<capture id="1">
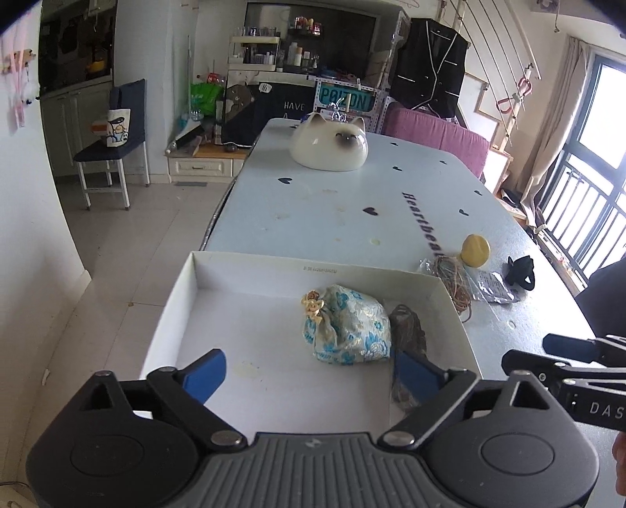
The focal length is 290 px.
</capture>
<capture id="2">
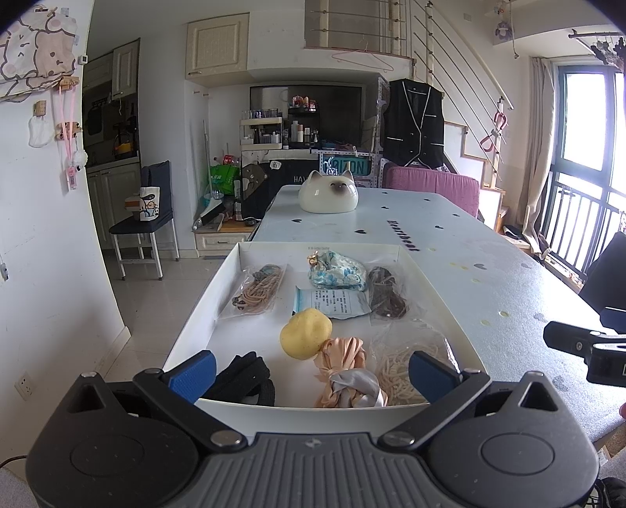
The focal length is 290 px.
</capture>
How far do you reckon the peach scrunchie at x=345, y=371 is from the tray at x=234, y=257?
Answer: 284 millimetres
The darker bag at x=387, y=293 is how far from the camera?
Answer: It's about 396 millimetres away.
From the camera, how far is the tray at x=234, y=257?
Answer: Somewhere near 446 millimetres.
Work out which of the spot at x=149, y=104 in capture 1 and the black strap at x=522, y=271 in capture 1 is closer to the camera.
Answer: The black strap at x=522, y=271 in capture 1, it seems.
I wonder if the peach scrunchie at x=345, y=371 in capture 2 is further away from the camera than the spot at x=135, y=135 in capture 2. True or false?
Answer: false
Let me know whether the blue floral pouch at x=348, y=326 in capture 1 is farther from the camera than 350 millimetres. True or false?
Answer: false
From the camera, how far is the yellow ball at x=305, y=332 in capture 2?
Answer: Close to 275 millimetres.
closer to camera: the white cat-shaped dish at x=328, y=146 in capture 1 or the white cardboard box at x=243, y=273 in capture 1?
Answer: Pretty sure it's the white cardboard box.
